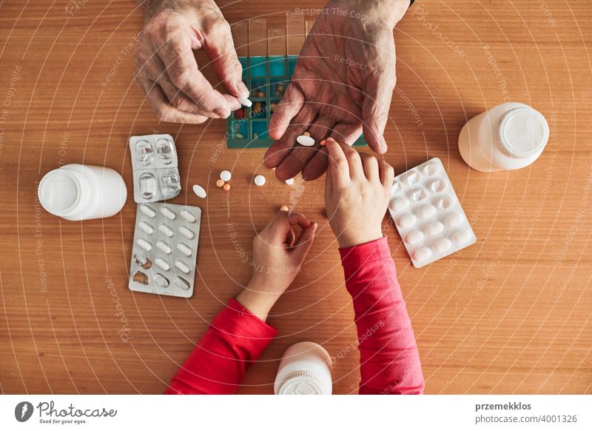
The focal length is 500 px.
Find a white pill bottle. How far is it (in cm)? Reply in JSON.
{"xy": [504, 138], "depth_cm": 45.0}
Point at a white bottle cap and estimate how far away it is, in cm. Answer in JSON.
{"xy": [302, 384], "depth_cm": 45.5}
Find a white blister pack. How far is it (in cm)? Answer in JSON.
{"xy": [428, 214], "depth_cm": 50.7}
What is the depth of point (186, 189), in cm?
52.1
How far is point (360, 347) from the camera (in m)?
0.501
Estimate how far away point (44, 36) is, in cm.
53.5
